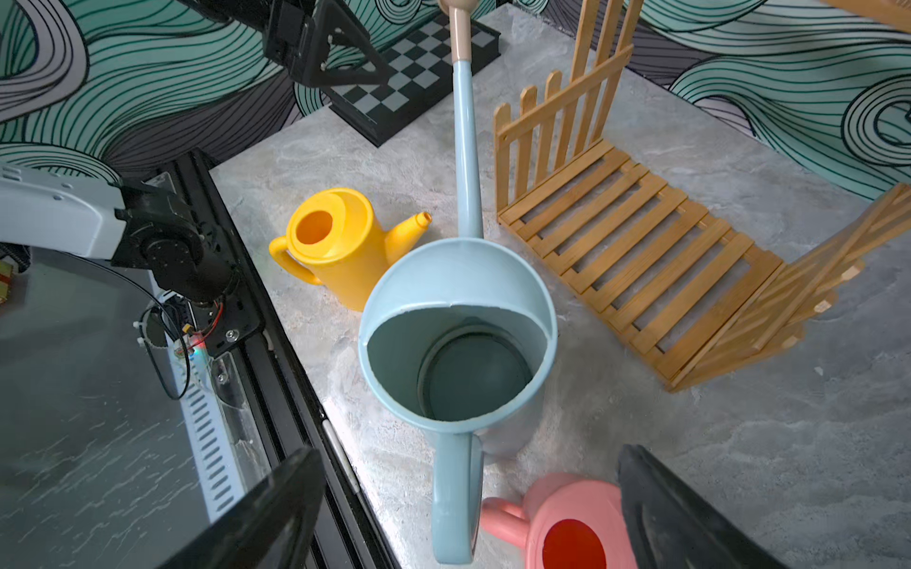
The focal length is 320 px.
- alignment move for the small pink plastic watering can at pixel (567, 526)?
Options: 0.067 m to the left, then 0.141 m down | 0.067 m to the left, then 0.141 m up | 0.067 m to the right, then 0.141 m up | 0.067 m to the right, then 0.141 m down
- 0.067 m to the right, then 0.141 m down
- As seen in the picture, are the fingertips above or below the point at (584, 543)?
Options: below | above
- above
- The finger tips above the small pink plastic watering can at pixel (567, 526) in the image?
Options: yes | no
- yes
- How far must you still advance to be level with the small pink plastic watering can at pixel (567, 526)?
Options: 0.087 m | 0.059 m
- 0.059 m
